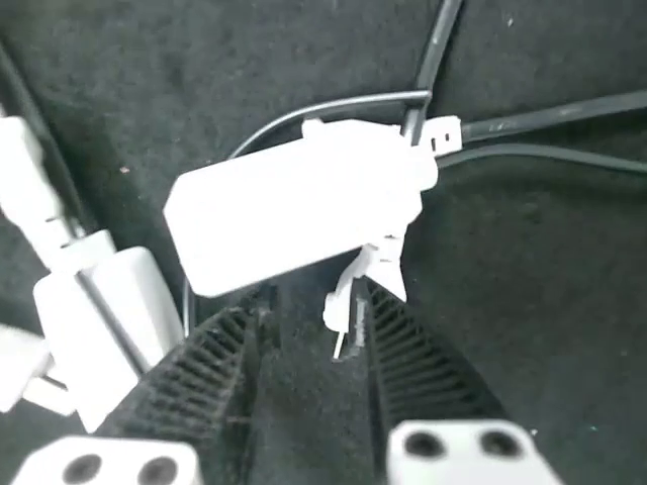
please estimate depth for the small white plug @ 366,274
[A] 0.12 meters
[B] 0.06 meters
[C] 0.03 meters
A
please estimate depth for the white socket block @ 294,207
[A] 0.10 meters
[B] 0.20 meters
A
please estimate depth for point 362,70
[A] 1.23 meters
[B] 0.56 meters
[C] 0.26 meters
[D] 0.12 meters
D
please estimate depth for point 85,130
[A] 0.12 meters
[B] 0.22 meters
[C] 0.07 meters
A
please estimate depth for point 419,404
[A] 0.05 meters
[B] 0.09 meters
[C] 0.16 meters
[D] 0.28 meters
B
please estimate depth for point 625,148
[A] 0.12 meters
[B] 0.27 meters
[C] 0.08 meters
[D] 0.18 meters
A
